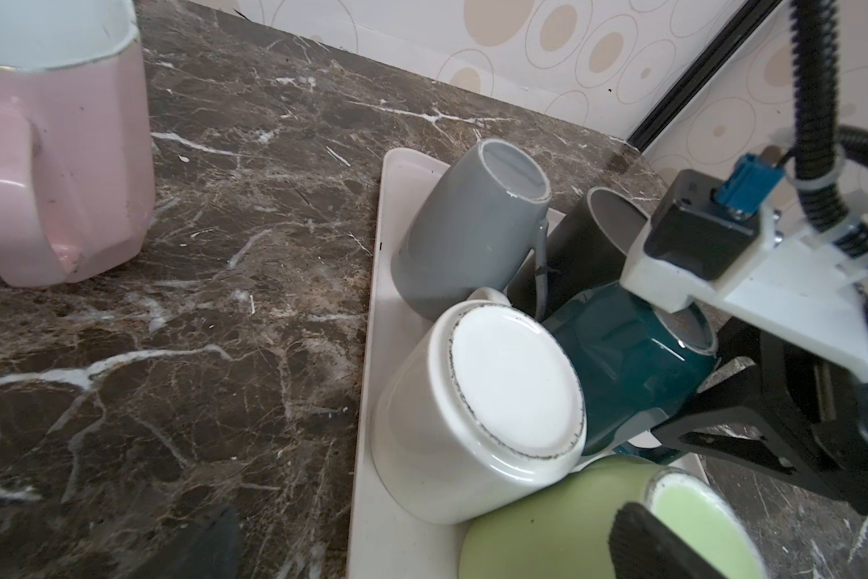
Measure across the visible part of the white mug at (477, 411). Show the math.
True span ≈ 10.8 cm
Edges: (380, 477), (564, 353)
Apparent span = √((564 - 380)² + (477 - 353)²) = 222 px
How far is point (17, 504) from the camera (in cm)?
14.3
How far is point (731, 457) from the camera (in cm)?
20.2
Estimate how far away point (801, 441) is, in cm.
16.1
